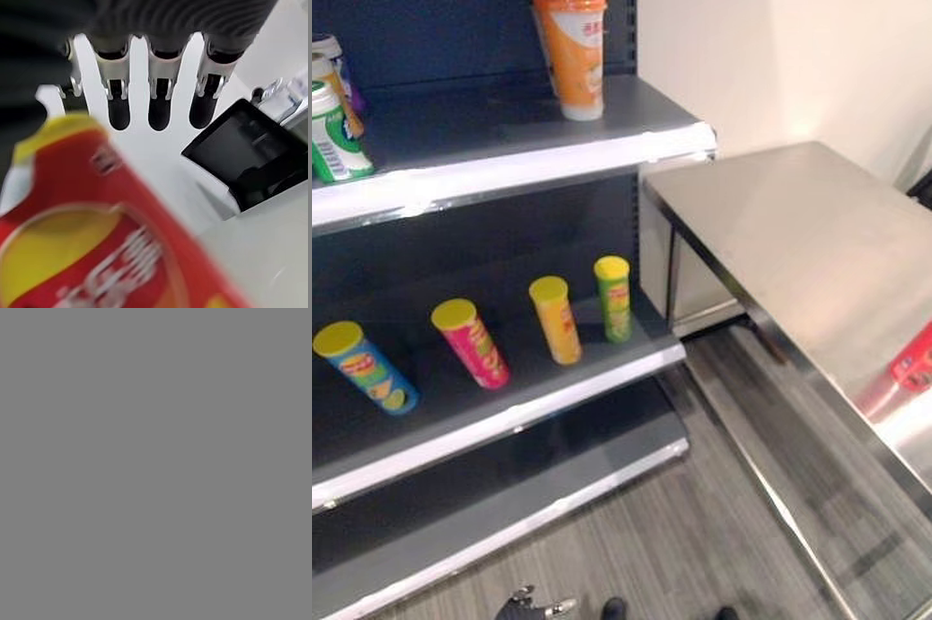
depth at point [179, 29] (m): 0.08
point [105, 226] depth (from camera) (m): 0.13
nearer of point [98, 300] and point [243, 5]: point [243, 5]
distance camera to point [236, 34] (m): 0.10
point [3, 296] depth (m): 0.12
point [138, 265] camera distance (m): 0.13
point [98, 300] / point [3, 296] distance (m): 0.04
